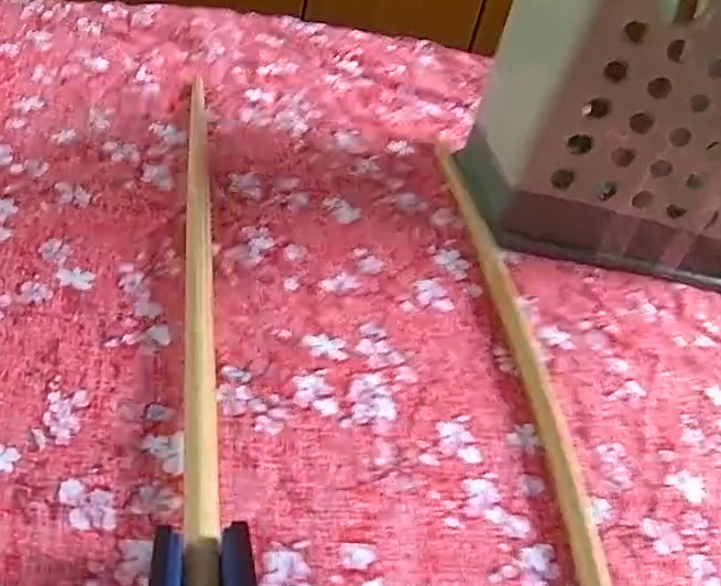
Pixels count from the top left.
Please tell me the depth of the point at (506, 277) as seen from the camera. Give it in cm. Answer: 22.0
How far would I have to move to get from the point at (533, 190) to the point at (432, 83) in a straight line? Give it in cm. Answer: 11.9
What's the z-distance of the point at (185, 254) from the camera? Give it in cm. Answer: 19.0
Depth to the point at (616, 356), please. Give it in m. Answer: 0.214
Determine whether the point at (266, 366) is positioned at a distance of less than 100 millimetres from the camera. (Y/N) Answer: N.
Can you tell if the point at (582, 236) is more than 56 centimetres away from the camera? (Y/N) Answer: N.
